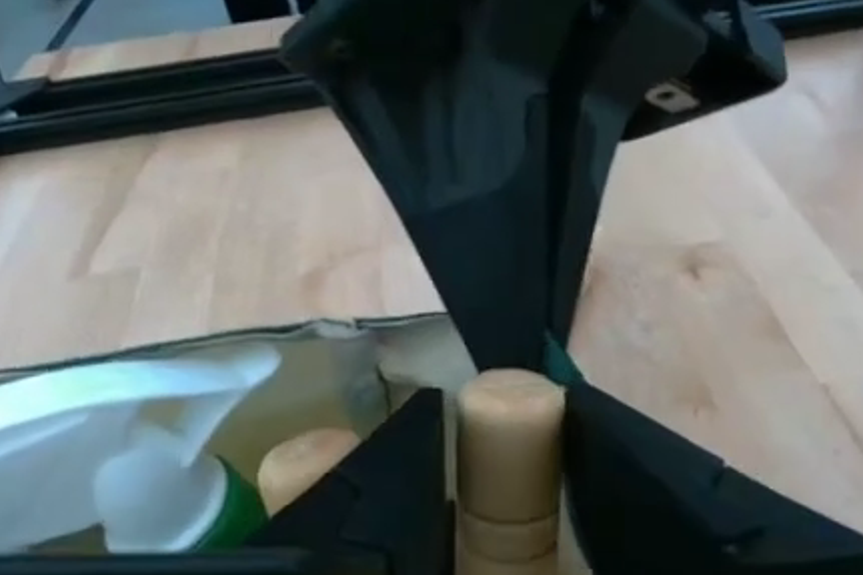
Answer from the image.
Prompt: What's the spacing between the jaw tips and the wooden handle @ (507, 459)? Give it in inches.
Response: 0.6

